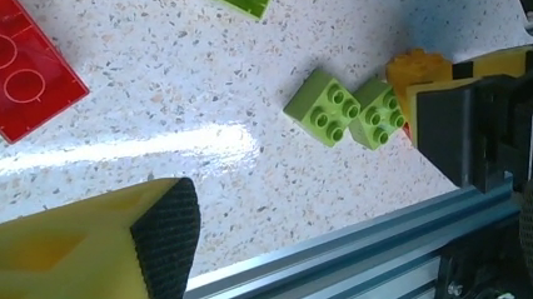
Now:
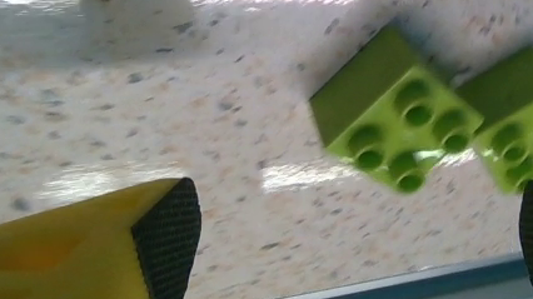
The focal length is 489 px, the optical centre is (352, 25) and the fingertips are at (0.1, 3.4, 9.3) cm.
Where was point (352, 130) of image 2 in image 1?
[311, 110]
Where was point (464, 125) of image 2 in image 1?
[355, 105]
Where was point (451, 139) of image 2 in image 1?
[351, 110]
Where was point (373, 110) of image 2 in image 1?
[319, 99]
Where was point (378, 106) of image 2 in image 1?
[321, 98]
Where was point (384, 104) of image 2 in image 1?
[323, 96]
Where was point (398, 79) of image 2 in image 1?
[328, 83]
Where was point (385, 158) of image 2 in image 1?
[327, 121]
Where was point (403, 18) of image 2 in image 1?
[320, 65]
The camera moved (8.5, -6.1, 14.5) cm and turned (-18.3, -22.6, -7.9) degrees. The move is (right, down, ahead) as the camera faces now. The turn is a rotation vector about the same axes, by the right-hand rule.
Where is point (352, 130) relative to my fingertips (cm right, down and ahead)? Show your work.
In image 1: (311, 110)
Lens distortion: small
Corrected for the turn = (311, 110) rotated by (18.3, 22.6, 7.9) degrees = (509, -42)
Disparity in y = -42 - 130 = -172 px
Pixels from centre = -42 - 25 = -67 px
Depth = (focal length * move down - pixels from centre * move ahead) / disparity = (489 * (-6.1) - (-67) * 14.5) / (-172) = (-2982.9 - (-971.5)) / (-172) = -2011.4 / (-172) = 11.7 cm
Right of the camera = (x - centre x) * depth / focal length = (352 - 352) * 11.7 / 489 = 0.0 cm
Down from the camera = (y - centre y) * depth / focal length = (130 - 25) * 11.7 / 489 = 2.5 cm
From the fingertips = (right, down, depth) - fingertips = (0.0, 2.5, 11.7) - (0.1, 3.4, 9.3) = (-0.1, -0.9, 2.4) cm
Between the fingers? no
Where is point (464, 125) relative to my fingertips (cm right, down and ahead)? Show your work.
In image 1: (355, 105)
Lens distortion: small
Corrected for the turn = (355, 105) rotated by (18.3, 22.6, 7.9) degrees = (559, -40)
Disparity in y = -40 - 125 = -165 px
Pixels from centre = -40 - 25 = -65 px
Depth = (focal length * move down - pixels from centre * move ahead) / disparity = (489 * (-6.1) - (-65) * 14.5) / (-165) = (-2982.9 - (-942.5)) / (-165) = -2040.4 / (-165) = 12.4 cm
Right of the camera = (x - centre x) * depth / focal length = (464 - 352) * 12.4 / 489 = 2.8 cm
Down from the camera = (y - centre y) * depth / focal length = (125 - 25) * 12.4 / 489 = 2.5 cm
From the fingertips = (right, down, depth) - fingertips = (2.8, 2.5, 12.4) - (0.1, 3.4, 9.3) = (2.7, -0.9, 3.1) cm
Between the fingers? no
